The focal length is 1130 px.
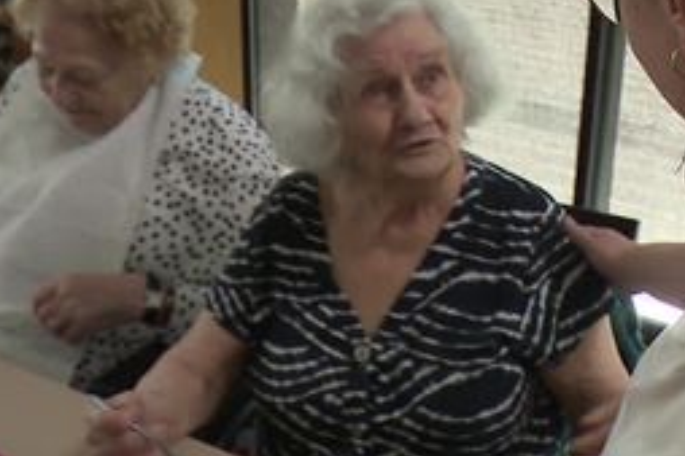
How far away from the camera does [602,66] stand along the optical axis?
8.49 feet

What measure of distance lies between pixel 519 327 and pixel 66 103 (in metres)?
0.87

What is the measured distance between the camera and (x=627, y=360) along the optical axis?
1.54 meters

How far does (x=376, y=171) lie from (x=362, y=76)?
0.40 feet

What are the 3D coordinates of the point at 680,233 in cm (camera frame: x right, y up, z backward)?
(82, -1, -276)

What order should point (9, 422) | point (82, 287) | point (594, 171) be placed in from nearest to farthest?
point (9, 422) < point (82, 287) < point (594, 171)

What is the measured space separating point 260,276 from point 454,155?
303mm

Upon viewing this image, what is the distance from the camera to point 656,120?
104 inches

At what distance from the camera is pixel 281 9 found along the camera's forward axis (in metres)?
3.11

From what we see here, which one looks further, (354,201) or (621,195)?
(621,195)

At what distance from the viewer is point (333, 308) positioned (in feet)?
4.77

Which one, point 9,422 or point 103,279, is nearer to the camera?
point 9,422

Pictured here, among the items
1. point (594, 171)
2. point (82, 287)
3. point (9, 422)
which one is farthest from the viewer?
point (594, 171)

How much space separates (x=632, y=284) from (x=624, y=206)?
1.44 metres

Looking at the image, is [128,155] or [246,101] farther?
[246,101]

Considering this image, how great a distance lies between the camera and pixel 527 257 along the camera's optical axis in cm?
141

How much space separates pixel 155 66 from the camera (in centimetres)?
186

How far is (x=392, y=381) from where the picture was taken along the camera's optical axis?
54.8 inches

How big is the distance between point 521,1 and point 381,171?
1.39m

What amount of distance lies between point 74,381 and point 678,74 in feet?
4.15

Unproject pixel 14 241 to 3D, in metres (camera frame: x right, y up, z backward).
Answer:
(-0.53, -0.02, -1.86)

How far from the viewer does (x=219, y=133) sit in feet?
6.01

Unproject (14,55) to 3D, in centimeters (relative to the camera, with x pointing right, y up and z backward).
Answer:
(-91, 48, -315)
